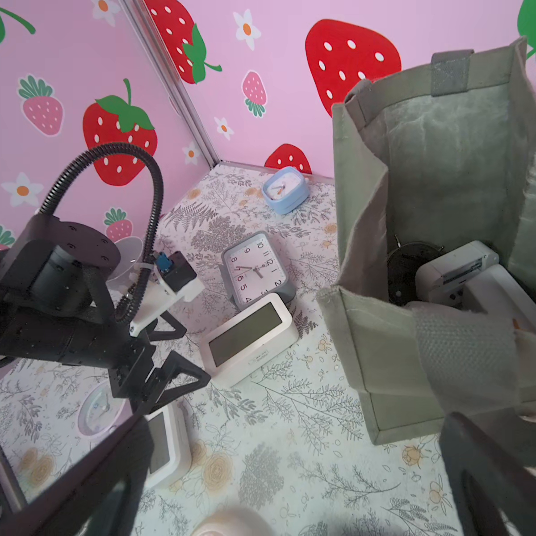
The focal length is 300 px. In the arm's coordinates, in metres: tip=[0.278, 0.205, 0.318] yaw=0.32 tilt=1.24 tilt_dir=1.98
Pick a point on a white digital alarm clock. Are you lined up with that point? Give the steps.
White digital alarm clock: at (258, 333)
Where the gripper would land, going straight down: (370, 530)
Gap right in the picture ≈ -0.125 m
Gap up in the picture ≈ 0.202 m
Picture right, in the arm's axes = (cos(yaw), sin(yaw)) = (cos(0.32), sin(0.32)) = (0.949, 0.315)
Picture up, in the arm's axes = (-sin(yaw), cos(yaw)) = (-0.315, 0.949)
Move = gap right × picture right + gap up × picture up = -0.125 × (0.949, 0.315) + 0.202 × (-0.315, 0.949) = (-0.182, 0.152) m
Goal = tip + move = (0.278, 0.205) + (-0.182, 0.152) = (0.096, 0.357) m
Distance to move = √((-0.182)² + 0.152²) = 0.237 m
Lined up (within 0.02 m)? 0.237 ≥ 0.02, so no
